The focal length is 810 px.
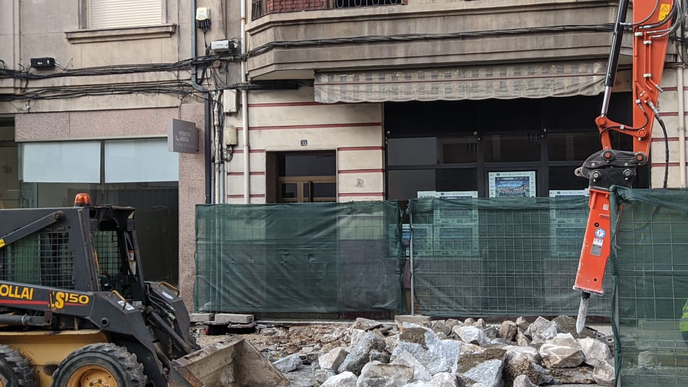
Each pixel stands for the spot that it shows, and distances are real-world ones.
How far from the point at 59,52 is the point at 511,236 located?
29.9 feet

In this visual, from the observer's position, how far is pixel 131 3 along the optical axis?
15.0 m

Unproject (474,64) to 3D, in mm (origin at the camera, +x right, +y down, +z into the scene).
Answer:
(2022, -2000, 12384)

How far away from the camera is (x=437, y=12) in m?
12.5

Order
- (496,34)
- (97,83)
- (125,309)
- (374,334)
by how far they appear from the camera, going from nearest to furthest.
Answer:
(125,309) < (374,334) < (496,34) < (97,83)

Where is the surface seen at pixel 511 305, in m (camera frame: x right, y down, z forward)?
(2.33, 1.55, 11.09)

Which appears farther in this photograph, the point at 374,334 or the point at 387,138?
the point at 387,138

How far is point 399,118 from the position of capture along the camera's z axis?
1393cm

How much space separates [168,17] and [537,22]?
21.7 feet

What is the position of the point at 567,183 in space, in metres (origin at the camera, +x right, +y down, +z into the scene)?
(3.71, -0.17, 13.20)

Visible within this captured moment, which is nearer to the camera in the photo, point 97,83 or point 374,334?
point 374,334

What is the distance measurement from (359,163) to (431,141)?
130 cm

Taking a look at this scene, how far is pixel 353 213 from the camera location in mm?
12179

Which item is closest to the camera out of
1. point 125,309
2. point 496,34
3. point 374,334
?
point 125,309

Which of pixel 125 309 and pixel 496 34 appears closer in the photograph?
pixel 125 309

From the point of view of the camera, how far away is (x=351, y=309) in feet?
39.7

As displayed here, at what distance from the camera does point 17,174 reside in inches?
643

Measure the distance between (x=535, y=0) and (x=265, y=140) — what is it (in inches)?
204

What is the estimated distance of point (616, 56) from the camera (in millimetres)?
7248

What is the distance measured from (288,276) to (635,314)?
7284 millimetres

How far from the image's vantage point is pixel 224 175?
1444 centimetres

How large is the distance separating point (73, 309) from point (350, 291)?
5643mm

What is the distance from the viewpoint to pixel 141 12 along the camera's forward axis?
15.0 metres
